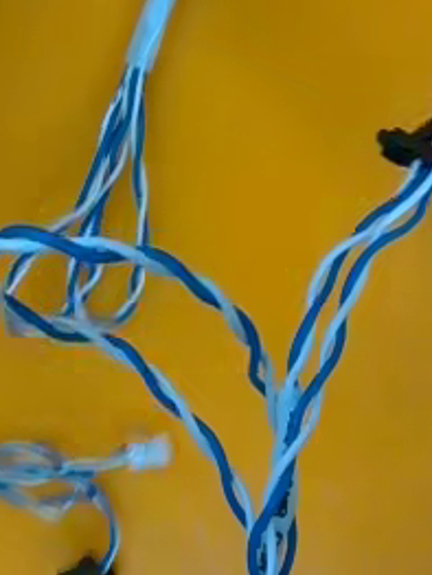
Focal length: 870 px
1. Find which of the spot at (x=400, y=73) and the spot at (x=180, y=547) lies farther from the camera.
spot at (x=180, y=547)
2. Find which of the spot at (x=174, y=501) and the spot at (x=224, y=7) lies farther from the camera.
spot at (x=174, y=501)
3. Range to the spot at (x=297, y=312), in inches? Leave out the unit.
7.1
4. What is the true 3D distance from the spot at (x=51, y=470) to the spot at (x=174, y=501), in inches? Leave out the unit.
1.1
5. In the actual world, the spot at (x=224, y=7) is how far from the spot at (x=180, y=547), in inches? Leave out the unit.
4.6
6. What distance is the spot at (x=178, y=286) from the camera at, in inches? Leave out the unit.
7.0
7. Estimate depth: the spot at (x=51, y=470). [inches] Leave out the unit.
7.6
